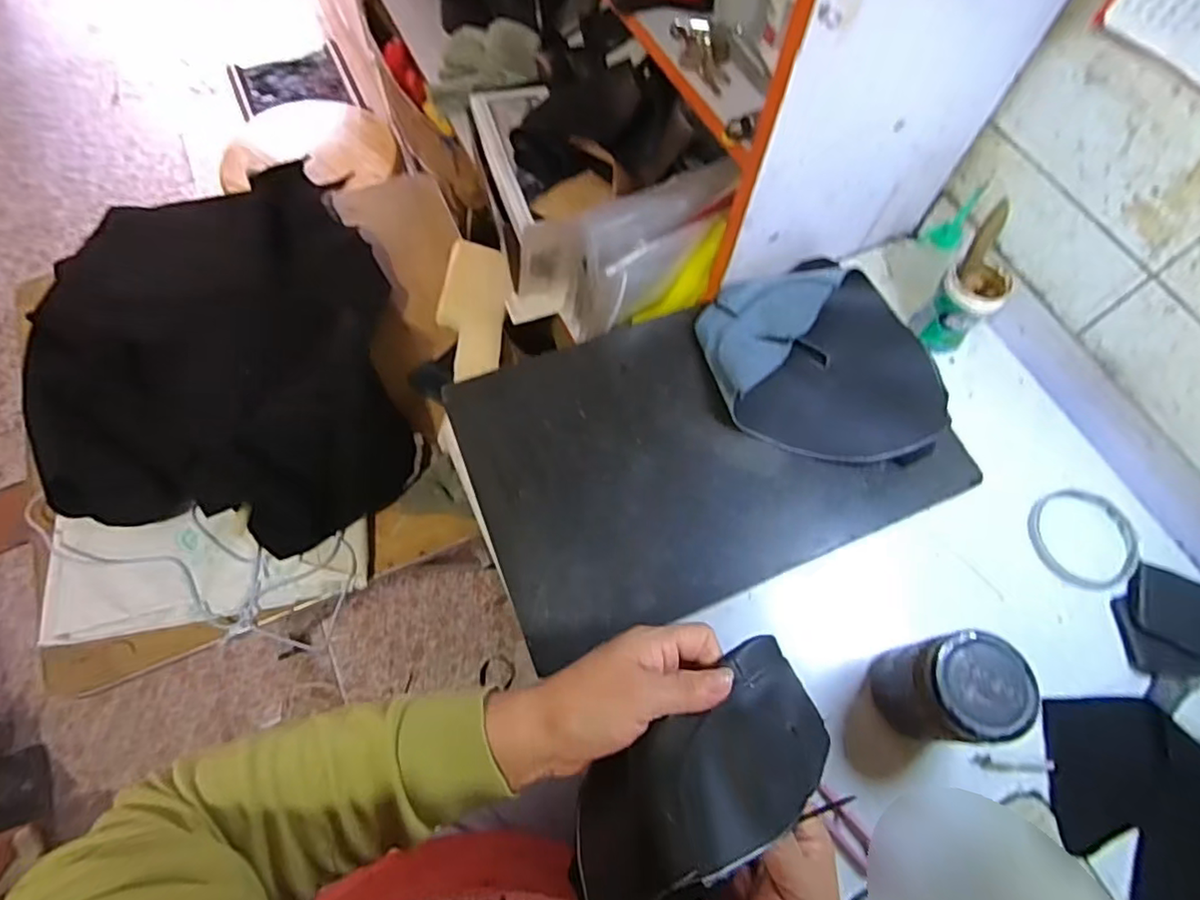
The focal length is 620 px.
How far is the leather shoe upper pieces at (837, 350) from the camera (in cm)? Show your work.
Edges: (705, 361), (934, 363)
Physical span ≈ 19.6 cm
Apparent span = √((934 - 705)² + (363 - 361)²) = 229 px
Distance = focal length × physical span / apparent span = 620 × 19.6 / 229 = 53.1 cm
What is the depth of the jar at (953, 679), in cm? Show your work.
Edges: (867, 685), (1038, 685)
Physical span ≈ 11.4 cm
Apparent span = 1038 - 867 = 171 px
Distance = focal length × physical span / apparent span = 620 × 11.4 / 171 = 41.3 cm
